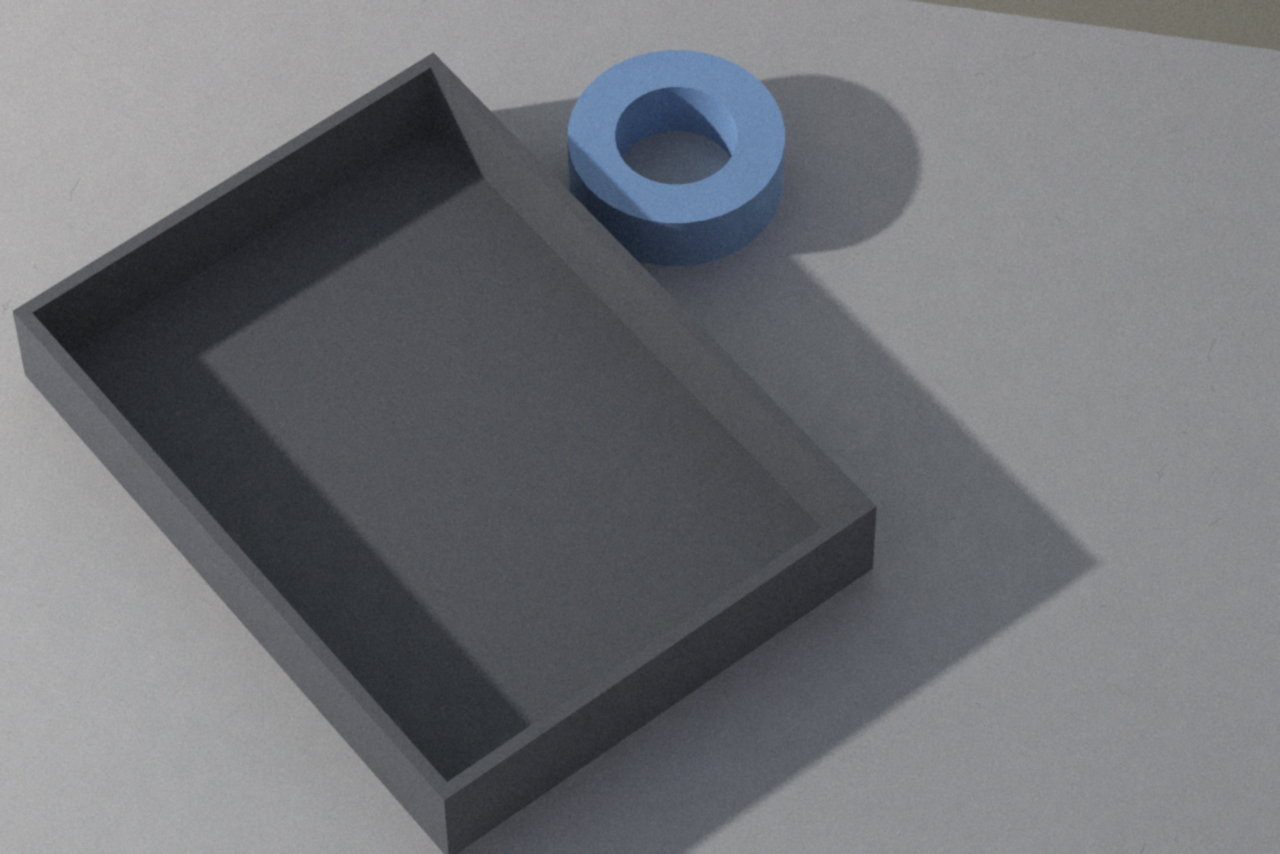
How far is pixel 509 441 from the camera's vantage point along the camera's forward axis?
1.24 metres

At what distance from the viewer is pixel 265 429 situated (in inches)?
48.86

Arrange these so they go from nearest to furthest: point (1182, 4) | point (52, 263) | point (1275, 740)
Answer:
point (1275, 740), point (52, 263), point (1182, 4)

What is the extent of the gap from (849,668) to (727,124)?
162mm

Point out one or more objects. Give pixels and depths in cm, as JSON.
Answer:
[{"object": "tray", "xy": [445, 449], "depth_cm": 123.7}]

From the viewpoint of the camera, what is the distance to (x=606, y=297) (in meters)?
1.26

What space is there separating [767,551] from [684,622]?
0.162 ft

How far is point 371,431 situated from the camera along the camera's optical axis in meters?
1.24

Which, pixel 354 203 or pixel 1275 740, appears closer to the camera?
pixel 1275 740

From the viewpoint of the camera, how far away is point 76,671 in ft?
3.95

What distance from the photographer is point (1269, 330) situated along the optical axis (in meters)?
1.26

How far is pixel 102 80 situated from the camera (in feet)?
4.29

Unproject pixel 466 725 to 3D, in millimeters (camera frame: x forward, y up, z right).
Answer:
(1192, -73, -42)

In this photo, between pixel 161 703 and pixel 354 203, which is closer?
pixel 161 703

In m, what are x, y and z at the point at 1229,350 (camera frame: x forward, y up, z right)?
(1.257, 0.020, 0.152)

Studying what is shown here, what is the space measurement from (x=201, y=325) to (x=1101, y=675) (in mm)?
250

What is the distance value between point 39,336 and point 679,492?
16.6 cm

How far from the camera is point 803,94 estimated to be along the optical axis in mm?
1304
